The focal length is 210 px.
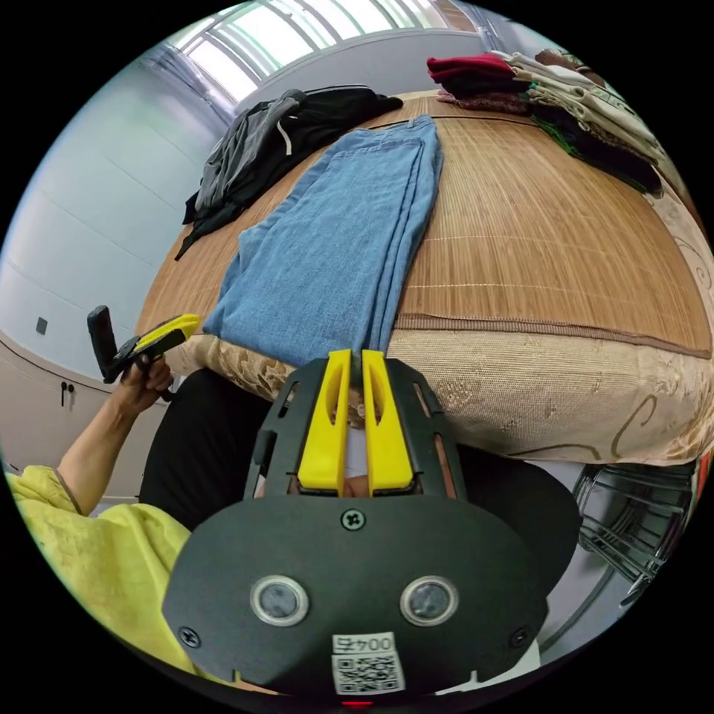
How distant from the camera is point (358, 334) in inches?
6.33

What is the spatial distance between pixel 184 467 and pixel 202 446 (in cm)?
4.6

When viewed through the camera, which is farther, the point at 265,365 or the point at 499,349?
the point at 265,365

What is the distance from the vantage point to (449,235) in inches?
6.92

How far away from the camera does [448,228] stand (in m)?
0.178

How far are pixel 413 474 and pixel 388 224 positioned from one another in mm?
221

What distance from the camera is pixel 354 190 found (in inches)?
9.25

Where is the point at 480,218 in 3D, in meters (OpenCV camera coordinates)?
(0.130, -0.154, 0.167)

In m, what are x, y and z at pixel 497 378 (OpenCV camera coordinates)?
(0.100, 0.012, 0.131)

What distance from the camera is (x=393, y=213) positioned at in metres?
0.191

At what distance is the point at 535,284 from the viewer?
0.129m

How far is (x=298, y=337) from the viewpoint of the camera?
0.608ft

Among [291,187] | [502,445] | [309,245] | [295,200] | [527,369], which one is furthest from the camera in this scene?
[291,187]

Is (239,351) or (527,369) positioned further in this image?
(239,351)

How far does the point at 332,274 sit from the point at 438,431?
17.5 cm

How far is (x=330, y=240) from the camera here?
21.6 cm

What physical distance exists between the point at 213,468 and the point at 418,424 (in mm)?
338

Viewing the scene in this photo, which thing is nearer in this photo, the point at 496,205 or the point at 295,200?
the point at 496,205

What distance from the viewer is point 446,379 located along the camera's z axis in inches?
5.79

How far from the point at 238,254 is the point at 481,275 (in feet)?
1.140

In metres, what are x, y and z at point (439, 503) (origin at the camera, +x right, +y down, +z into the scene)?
(0.022, 0.039, 0.047)

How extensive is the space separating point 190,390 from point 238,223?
0.442 m

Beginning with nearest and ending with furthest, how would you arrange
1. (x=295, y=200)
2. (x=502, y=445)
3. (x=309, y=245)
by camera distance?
(x=502, y=445), (x=309, y=245), (x=295, y=200)
